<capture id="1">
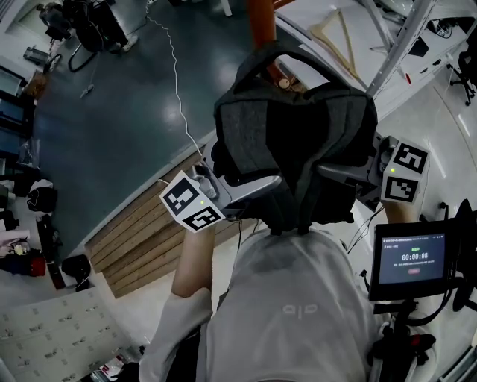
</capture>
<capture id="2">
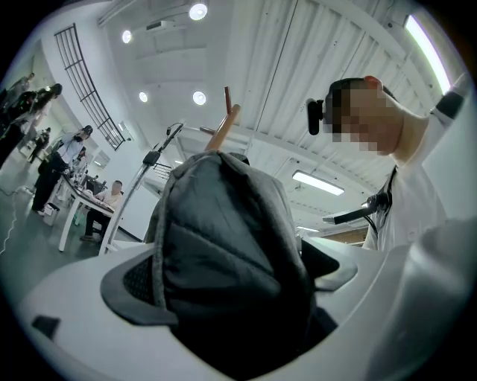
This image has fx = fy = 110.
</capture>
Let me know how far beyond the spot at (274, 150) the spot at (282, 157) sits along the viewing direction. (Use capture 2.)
about 0.3 meters

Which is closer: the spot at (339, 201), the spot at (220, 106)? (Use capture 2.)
the spot at (220, 106)

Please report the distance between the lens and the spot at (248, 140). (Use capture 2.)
about 0.8 meters

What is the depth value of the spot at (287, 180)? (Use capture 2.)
about 2.6 meters

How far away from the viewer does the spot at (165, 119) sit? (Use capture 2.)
about 1.9 meters

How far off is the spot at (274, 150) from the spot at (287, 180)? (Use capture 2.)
about 1.2 meters

